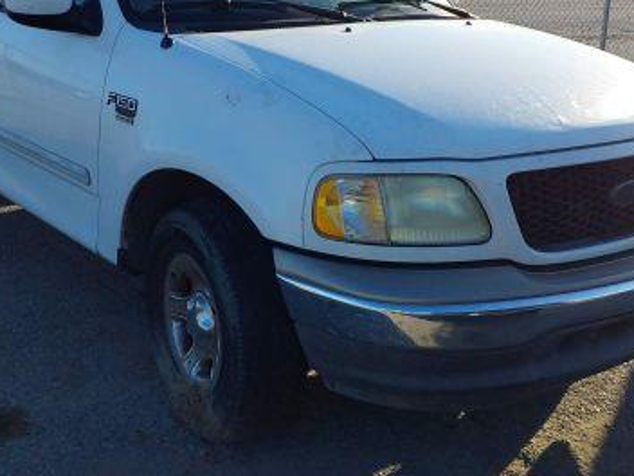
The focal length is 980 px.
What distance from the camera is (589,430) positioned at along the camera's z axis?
3884 mm

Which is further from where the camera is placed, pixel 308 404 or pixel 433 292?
pixel 308 404

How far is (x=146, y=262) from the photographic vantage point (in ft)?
12.4

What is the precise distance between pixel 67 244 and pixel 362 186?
3352 millimetres

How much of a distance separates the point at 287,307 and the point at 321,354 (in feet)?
0.61

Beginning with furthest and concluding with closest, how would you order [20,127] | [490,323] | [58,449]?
[20,127] > [58,449] > [490,323]

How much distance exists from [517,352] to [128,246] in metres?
1.67

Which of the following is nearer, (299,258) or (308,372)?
(299,258)

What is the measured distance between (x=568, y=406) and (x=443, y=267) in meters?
1.38

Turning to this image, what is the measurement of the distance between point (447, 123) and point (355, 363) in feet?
2.55

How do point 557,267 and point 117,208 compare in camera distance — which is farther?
point 117,208

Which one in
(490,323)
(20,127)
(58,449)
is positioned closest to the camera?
(490,323)

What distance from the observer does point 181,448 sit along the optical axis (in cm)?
362

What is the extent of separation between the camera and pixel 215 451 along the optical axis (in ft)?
11.8

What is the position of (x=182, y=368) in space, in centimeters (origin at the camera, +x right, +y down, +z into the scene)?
(-51, 50, 372)

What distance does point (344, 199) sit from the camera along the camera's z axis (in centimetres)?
296

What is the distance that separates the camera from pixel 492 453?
370 cm

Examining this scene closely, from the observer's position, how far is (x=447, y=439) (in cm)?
380

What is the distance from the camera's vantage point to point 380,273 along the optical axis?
296cm

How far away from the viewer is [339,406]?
13.1ft

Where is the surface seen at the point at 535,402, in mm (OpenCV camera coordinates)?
(883, 667, 4084)

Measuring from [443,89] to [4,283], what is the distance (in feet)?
9.65

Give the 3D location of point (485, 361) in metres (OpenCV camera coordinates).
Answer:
(0.49, 0.36, 2.94)
